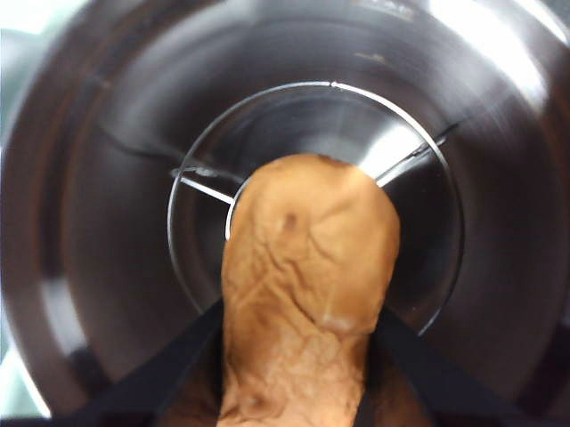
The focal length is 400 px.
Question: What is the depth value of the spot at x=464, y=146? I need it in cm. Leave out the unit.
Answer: 14.2

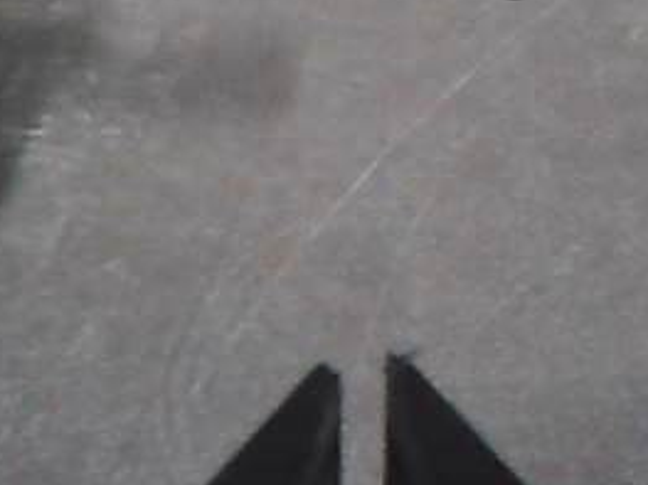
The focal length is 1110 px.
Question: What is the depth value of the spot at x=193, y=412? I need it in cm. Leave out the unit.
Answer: 28.0

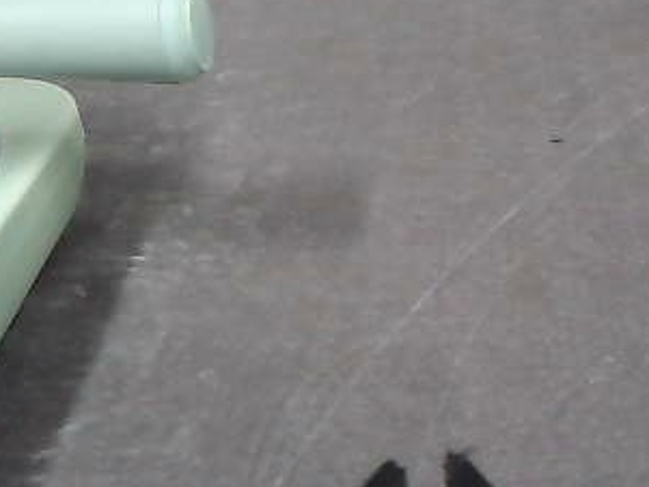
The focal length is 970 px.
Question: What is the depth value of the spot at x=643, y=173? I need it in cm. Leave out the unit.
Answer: 41.1

